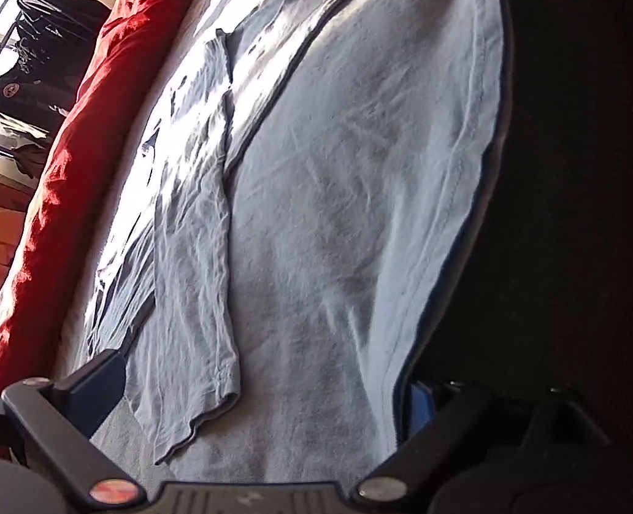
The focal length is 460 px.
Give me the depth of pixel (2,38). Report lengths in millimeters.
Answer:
Looks like 2023 millimeters.
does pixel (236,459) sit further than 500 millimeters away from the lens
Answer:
No.
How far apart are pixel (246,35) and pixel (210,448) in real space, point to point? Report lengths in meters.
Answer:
0.358 meters
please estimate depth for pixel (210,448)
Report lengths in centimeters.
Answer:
It's about 20.2 centimeters away.
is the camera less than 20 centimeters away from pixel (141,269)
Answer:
No.
